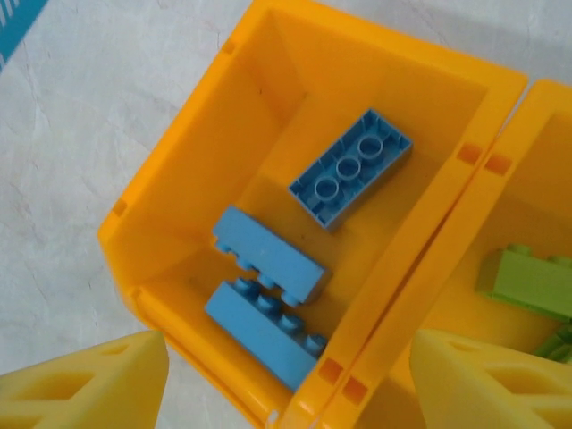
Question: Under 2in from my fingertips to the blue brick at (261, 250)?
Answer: no

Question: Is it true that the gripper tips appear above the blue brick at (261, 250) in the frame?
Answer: No.

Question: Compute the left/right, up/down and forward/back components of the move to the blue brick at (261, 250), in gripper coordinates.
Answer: It's 1.2cm left, 2.3cm down and 8.6cm forward.

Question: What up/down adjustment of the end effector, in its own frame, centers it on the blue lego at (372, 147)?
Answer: Move the gripper 2.2cm up.

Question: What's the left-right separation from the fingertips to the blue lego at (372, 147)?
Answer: 4.7cm right, approximately.

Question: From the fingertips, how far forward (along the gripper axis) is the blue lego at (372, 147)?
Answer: I'd say 11.8cm.

